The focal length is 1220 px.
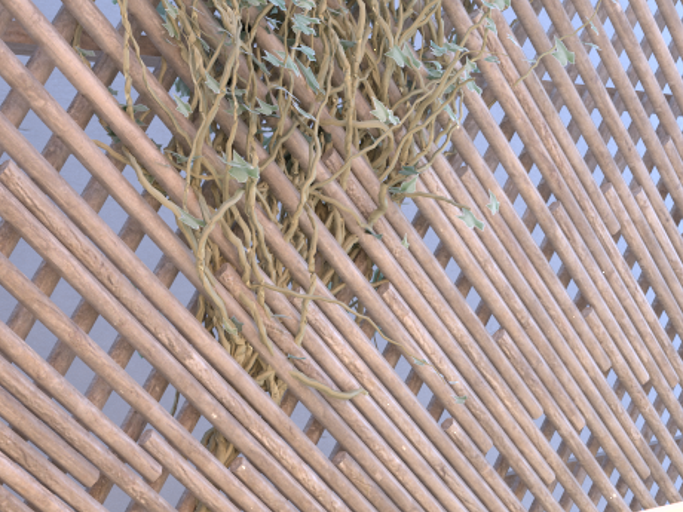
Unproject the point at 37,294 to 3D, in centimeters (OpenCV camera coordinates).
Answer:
(-45, 6, 203)

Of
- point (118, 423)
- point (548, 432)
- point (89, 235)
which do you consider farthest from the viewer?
point (118, 423)

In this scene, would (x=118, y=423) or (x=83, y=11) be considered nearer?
(x=83, y=11)

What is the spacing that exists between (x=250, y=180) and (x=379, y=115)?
0.80ft

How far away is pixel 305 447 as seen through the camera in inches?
92.1

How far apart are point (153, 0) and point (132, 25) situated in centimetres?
6

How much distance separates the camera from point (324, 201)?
250 cm

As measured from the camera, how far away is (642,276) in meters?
3.22

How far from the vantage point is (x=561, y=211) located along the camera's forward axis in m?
2.90

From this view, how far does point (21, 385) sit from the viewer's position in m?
1.98

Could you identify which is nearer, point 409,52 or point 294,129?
point 294,129

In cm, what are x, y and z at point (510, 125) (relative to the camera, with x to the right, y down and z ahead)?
(35, -25, 291)

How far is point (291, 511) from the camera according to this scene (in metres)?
2.29

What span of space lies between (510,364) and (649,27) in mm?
850

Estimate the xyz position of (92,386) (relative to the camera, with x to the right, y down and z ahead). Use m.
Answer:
(-0.41, 0.20, 2.15)

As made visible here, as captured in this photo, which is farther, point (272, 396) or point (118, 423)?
point (118, 423)

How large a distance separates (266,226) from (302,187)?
9cm

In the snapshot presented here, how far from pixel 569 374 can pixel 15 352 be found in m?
1.33

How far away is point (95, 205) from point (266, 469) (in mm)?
481

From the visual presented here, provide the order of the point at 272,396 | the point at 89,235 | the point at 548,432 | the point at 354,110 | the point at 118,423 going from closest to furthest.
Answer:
the point at 89,235 → the point at 272,396 → the point at 354,110 → the point at 548,432 → the point at 118,423

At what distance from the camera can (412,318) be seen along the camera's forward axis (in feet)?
8.40

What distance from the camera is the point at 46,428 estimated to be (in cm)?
200

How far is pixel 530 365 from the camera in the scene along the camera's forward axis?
9.25ft
